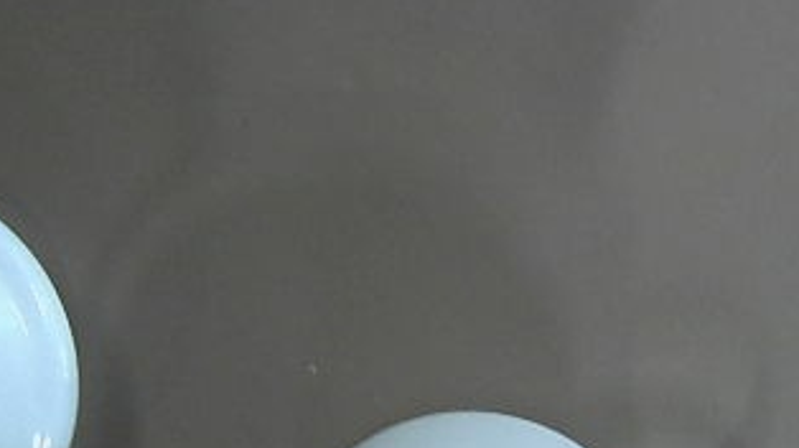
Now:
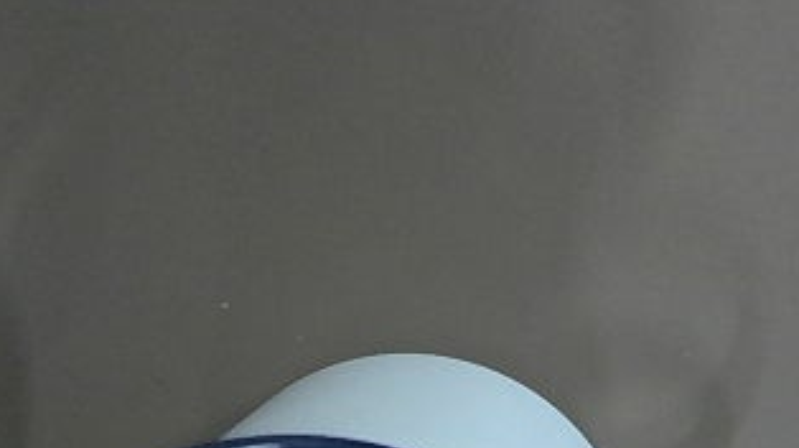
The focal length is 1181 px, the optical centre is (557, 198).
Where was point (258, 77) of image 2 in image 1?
[347, 174]
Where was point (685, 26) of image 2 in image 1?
[713, 137]
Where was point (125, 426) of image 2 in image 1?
out of view
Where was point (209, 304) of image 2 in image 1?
[301, 367]
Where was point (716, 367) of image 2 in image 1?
[735, 426]
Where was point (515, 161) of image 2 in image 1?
[567, 248]
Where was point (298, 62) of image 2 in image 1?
[383, 161]
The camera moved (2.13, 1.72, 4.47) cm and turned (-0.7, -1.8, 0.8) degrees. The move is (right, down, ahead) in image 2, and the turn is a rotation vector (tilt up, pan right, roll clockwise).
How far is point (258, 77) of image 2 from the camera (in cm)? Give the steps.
Match in image 1: (347, 174)
Lens distortion: small
With the camera's turn undone = (347, 174) rotated by (0.7, 1.8, -0.8) degrees = (385, 162)
Parallax in x = 385 - 258 = 127 px
Pixels from centre = 385 - 557 = -172 px
Depth = (focal length × move right - pixels from centre × move ahead) / parallax = (1181 × 2.13 - (-172) × 4.47) / 127 = (2515.53 - (-768.84)) / 127 = 3284.37 / 127 = 25.9 cm
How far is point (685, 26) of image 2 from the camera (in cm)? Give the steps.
Match in image 1: (713, 137)
Lens distortion: small
With the camera's turn undone = (713, 137) rotated by (0.7, 1.8, -0.8) degrees = (750, 120)
Parallax in y = 120 - 26 = 94 px
Pixels from centre = 120 - 198 = -78 px
Depth = (focal length × move down - pixels from centre × move ahead) / parallax = (1181 × 1.72 - (-78) × 4.47) / 94 = (2031.32 - (-348.66)) / 94 = 2379.98 / 94 = 25.3 cm
